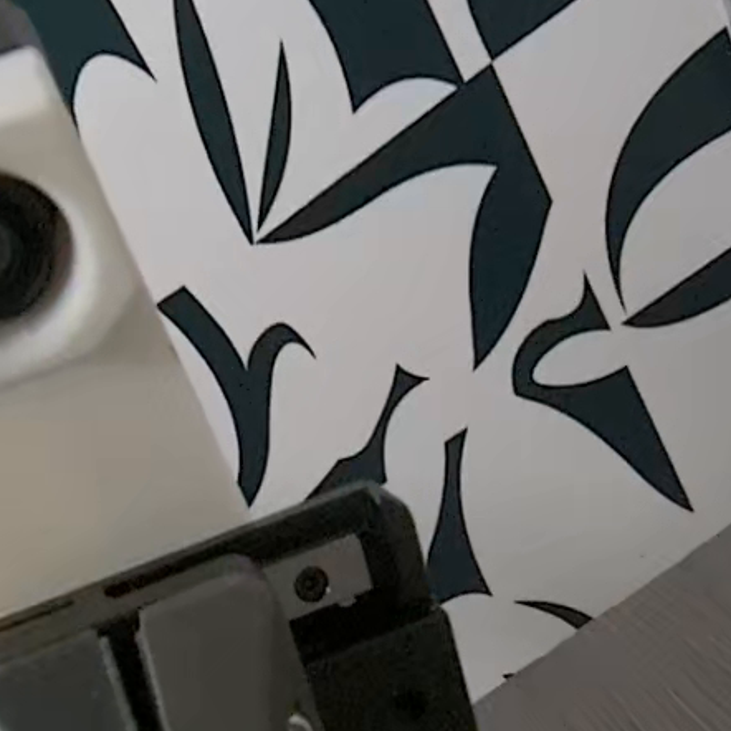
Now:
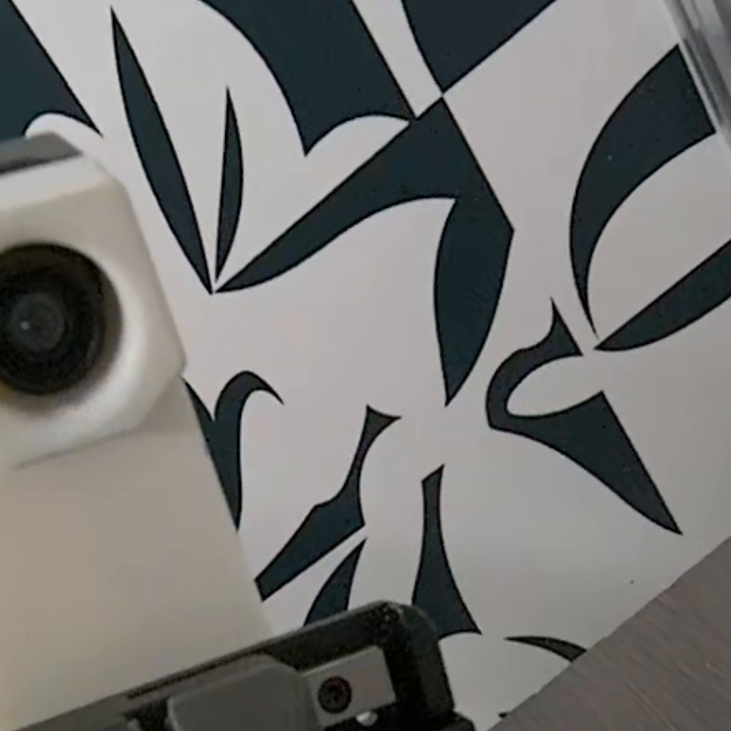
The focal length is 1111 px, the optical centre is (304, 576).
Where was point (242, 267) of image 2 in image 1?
[283, 219]
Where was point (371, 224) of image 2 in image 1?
[412, 185]
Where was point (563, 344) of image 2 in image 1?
[591, 317]
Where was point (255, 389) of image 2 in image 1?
[288, 341]
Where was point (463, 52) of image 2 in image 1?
[515, 20]
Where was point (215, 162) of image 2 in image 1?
[264, 114]
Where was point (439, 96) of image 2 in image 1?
[488, 63]
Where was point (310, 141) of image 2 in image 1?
[358, 99]
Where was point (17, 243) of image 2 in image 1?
moved
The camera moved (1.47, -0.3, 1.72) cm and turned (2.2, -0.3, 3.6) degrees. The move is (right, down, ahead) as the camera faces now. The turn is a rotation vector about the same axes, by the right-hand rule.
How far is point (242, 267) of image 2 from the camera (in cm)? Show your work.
Match in image 1: (283, 219)
Lens distortion: small, but non-square pixels can throw off triangulation
Estimated depth ≈ 60.9 cm
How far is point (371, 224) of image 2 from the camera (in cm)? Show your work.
Match in image 1: (412, 185)
Lens distortion: small, but non-square pixels can throw off triangulation
Estimated depth ≈ 61.6 cm
